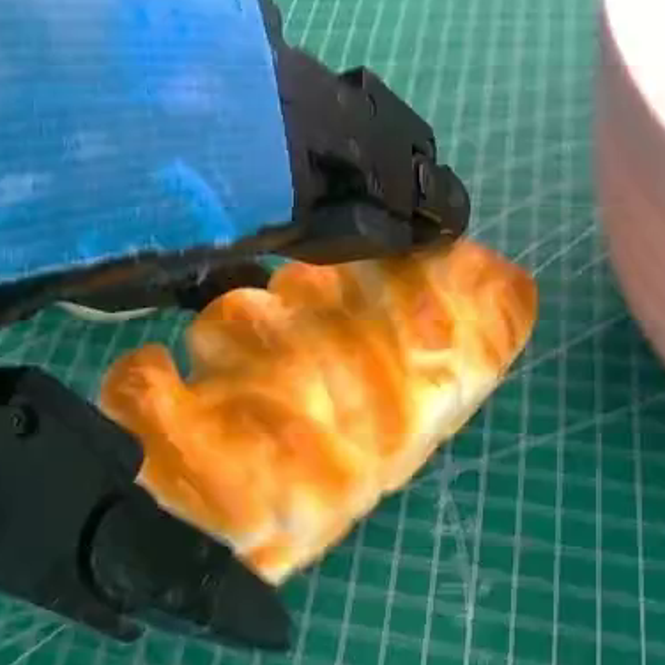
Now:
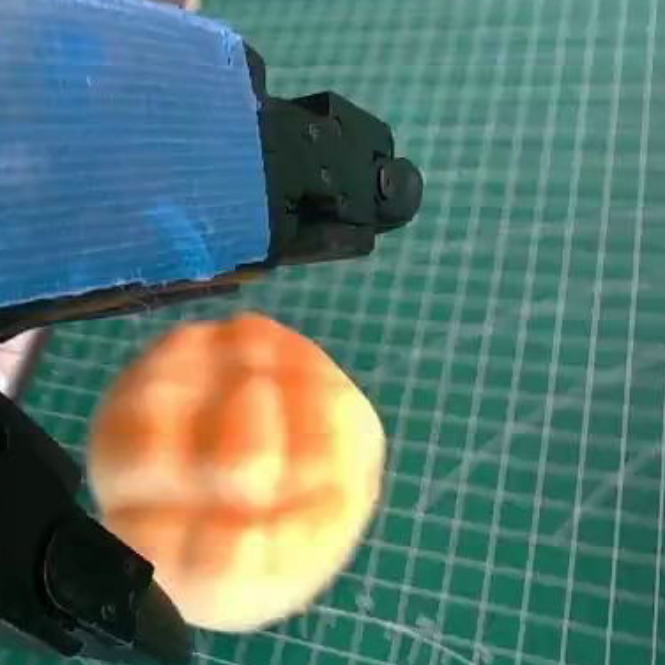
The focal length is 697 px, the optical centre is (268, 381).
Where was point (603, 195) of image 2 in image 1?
[409, 53]
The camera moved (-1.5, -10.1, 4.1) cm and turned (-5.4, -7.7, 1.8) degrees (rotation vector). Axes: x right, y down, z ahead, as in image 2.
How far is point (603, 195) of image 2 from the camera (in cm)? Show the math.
Match in image 1: (409, 53)
Lens distortion: small
Without the rotation = (409, 53) rotated by (5.4, 7.7, -1.8) degrees = (508, -52)
Parallax in y = -52 − 195 = -247 px
Pixels from centre = -52 − 381 = -433 px
Depth = (focal length × move down − pixels from centre × move ahead) ÷ parallax = (697 × (-10.1) − (-433) × 4.1) ÷ (-247) = (-7039.7 − (-1775.3)) ÷ (-247) = -5264.4 ÷ (-247) = 21.3 cm
